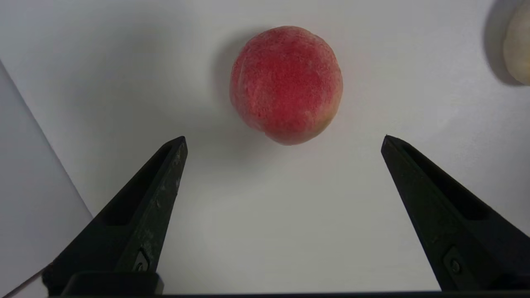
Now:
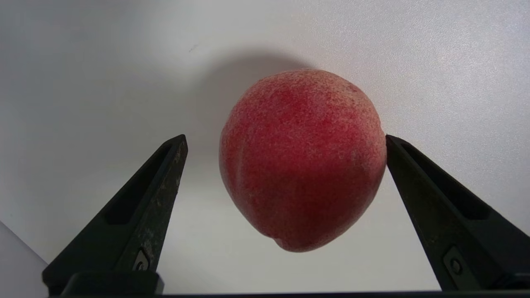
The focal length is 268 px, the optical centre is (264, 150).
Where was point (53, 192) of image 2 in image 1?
[103, 140]
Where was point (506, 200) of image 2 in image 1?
[455, 152]
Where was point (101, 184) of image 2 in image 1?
[140, 133]
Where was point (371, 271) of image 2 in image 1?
[350, 221]
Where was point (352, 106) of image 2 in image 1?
[312, 39]
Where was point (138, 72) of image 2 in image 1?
[180, 44]
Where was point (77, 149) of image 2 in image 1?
[128, 103]
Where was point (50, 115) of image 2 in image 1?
[114, 76]
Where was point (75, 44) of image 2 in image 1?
[142, 24]
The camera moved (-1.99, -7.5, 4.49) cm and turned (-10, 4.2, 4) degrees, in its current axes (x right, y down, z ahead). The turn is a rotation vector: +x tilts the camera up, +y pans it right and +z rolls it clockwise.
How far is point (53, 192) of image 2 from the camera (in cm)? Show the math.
In image 1: (103, 140)
Lens distortion: small
Without the rotation = (103, 140) rotated by (10, -4.2, -4) degrees = (70, 104)
Parallax in y = 104 - 192 = -88 px
Pixels from centre = 104 - 150 = -46 px
Depth = (focal length · move down - pixels from centre · move ahead) / parallax = (268 · (-7.5) - (-46) · 4.49) / (-88) = (-2010 - (-206.54)) / (-88) = -1803.46 / (-88) = 20.5 cm
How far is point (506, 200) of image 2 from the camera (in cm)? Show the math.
In image 1: (455, 152)
Lens distortion: small
Without the rotation = (455, 152) rotated by (10, -4.2, -4) degrees = (428, 93)
Parallax in y = 93 - 200 = -107 px
Pixels from centre = 93 - 150 = -57 px
Depth = (focal length · move down - pixels from centre · move ahead) / parallax = (268 · (-7.5) - (-57) · 4.49) / (-107) = (-2010 - (-255.93)) / (-107) = -1754.07 / (-107) = 16.4 cm
